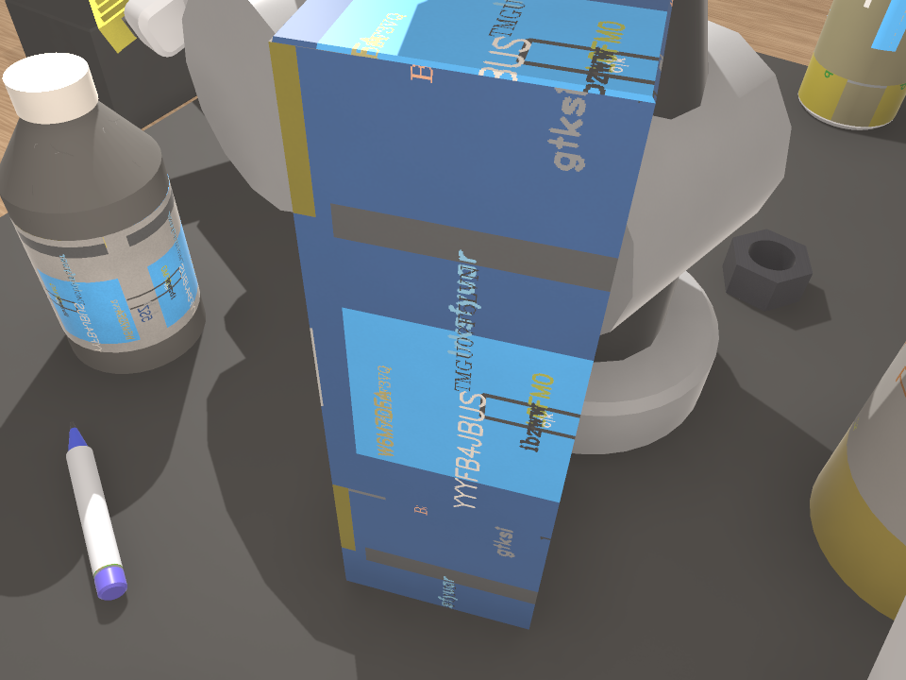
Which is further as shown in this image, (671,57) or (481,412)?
(671,57)

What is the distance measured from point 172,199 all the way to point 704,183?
0.725 ft

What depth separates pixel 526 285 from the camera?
0.565 feet

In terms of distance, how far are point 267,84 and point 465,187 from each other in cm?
17.0

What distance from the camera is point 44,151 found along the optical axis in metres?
0.30

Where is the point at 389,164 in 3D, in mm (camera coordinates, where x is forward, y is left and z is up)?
(159, 13, 35)

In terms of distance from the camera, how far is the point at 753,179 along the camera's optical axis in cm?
29.6

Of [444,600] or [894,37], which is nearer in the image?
[444,600]

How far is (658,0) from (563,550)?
217 mm

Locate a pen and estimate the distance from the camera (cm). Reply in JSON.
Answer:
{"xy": [94, 518], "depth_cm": 30.7}

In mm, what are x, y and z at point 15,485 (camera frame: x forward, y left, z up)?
(328, 182, -61)

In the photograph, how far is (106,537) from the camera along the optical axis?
30.2cm

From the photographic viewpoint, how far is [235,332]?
0.39m

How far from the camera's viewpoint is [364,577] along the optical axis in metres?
0.30

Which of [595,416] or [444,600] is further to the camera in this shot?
[595,416]

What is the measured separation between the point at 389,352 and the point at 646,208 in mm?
106

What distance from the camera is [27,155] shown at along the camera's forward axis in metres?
0.30

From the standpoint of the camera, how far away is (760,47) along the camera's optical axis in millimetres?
2002
